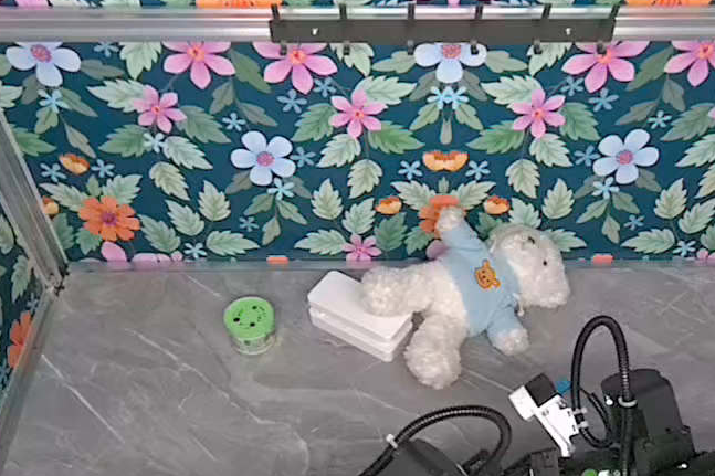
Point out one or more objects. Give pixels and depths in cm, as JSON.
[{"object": "white box", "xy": [339, 307], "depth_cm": 111.7}, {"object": "white teddy bear blue hoodie", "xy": [471, 285], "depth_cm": 109.3}, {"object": "green lidded small jar", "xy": [250, 319], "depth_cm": 109.8}]
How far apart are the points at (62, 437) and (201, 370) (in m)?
0.195
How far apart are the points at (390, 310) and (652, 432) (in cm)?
41.4
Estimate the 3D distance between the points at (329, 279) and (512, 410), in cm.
39.6
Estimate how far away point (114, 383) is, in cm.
110.1
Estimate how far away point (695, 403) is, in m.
1.078
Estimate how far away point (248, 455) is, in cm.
103.3
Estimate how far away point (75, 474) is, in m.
1.012
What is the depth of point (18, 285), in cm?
118.5
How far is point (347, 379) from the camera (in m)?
1.098
